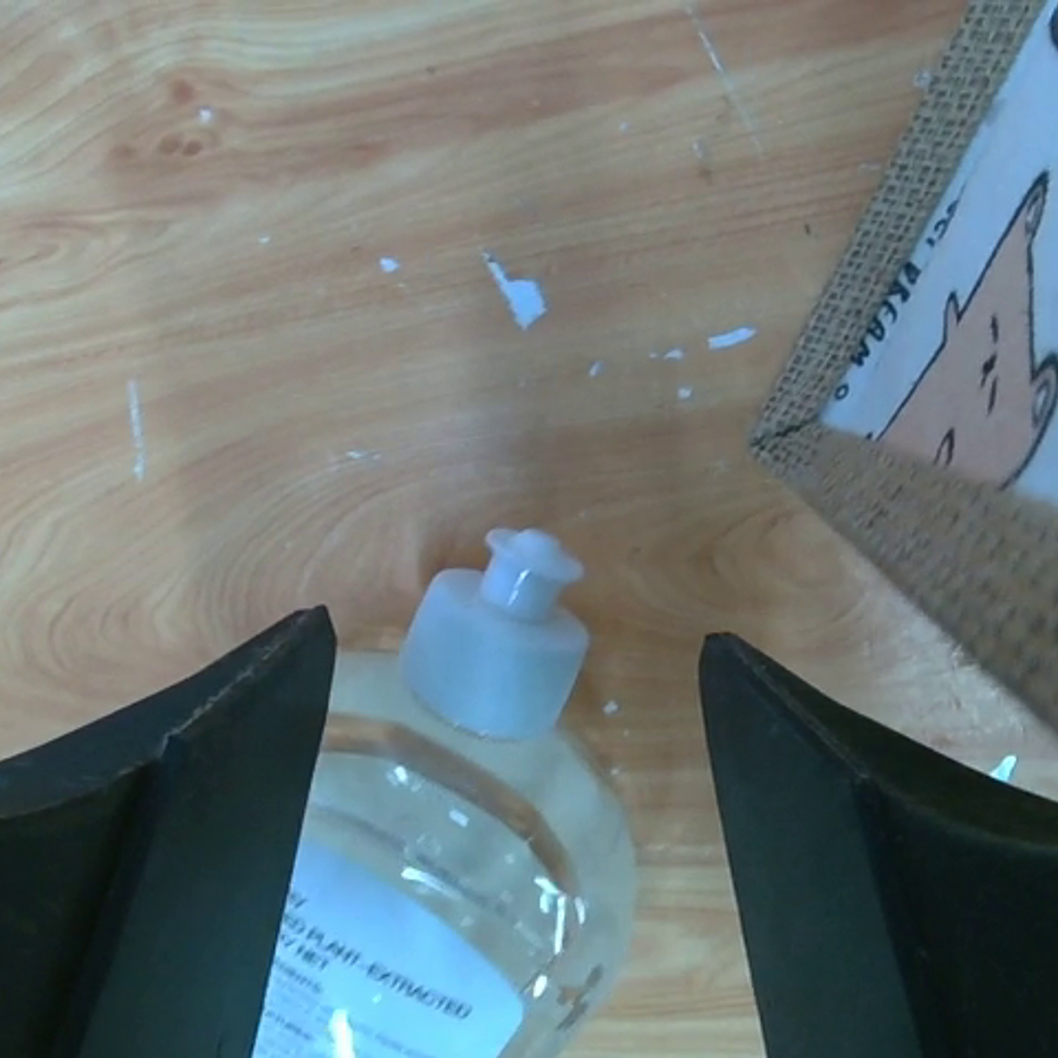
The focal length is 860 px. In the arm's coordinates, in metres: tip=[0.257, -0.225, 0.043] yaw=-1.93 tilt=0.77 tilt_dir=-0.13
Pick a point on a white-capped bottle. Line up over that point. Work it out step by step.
White-capped bottle: pixel (457, 926)
Spot straight below the gripper: (514, 643)
Offset right in the picture ≈ -0.006 m
Offset up in the picture ≈ -0.046 m
Picture right, in the arm's axes = (cos(yaw), sin(yaw)) = (cos(-1.93), sin(-1.93)) = (-0.352, -0.936)
Picture up, in the arm's axes = (-sin(yaw), cos(yaw)) = (0.936, -0.352)
Move = offset right × picture right + offset up × picture up = -0.006 × (-0.352, -0.936) + (-0.046) × (0.936, -0.352) = (-0.041, 0.022) m
New position = tip + move = (0.257, -0.225) + (-0.041, 0.022) = (0.216, -0.203) m
Length of the move = √((-0.041)² + 0.022²) = 0.047 m
Lined up before the move (within 0.02 m)? 0.047 ≥ 0.02, so no
